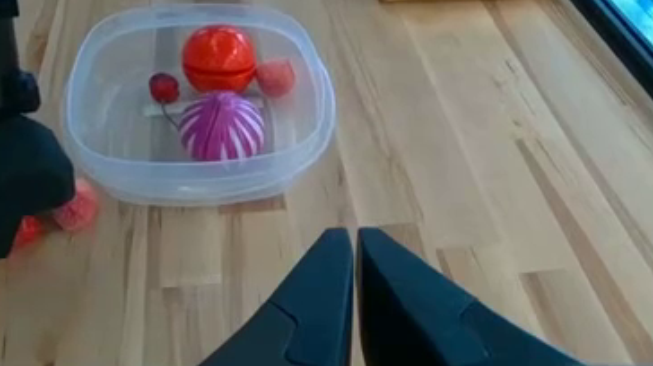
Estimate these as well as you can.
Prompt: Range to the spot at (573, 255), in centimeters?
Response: About 38 cm

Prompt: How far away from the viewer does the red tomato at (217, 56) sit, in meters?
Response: About 0.41 m

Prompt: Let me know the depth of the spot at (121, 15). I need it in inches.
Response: About 20 in

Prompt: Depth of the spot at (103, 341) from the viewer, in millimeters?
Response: About 308 mm

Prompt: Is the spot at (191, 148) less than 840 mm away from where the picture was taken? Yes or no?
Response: Yes

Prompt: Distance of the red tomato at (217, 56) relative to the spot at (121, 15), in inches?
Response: About 6 in

